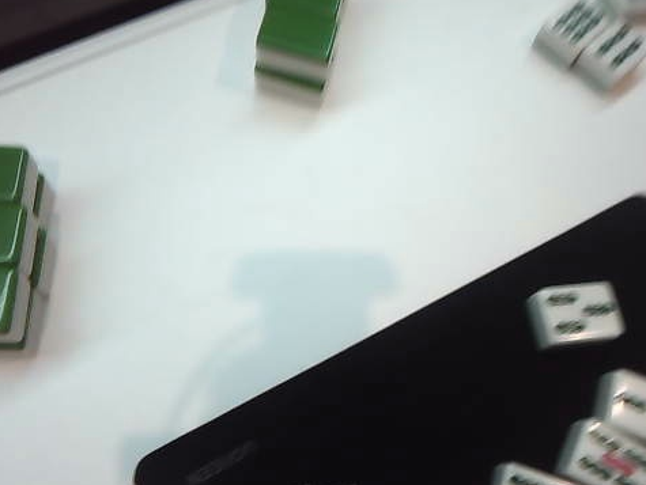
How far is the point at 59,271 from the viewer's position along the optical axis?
35.4 centimetres

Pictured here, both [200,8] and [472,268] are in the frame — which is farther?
[200,8]

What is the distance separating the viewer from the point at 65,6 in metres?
0.434

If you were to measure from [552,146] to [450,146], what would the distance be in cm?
7.3

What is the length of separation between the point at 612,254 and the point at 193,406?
0.270 metres

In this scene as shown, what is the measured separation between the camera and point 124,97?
1.330 ft

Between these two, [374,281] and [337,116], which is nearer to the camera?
[374,281]

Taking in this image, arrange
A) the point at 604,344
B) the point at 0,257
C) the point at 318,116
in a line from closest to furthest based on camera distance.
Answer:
the point at 0,257 < the point at 604,344 < the point at 318,116

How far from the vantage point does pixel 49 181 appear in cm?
37.6

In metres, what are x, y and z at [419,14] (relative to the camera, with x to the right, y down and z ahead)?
(0.071, -0.167, 0.459)

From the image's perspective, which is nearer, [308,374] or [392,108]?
[308,374]

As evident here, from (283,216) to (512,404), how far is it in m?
0.173

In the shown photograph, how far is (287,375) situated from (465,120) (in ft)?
0.699

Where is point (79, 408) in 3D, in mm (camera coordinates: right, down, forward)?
(-123, 85, 323)

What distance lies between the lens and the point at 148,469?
31.0 cm

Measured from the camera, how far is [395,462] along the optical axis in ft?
1.044

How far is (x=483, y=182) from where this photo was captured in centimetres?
40.0

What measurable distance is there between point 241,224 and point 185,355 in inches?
3.30

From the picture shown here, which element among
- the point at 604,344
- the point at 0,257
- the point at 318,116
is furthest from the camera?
the point at 318,116

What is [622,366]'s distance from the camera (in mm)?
350

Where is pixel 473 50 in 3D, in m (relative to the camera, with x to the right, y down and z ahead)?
(0.109, -0.139, 0.449)

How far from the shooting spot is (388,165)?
0.400 meters

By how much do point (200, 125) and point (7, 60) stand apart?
0.414 feet
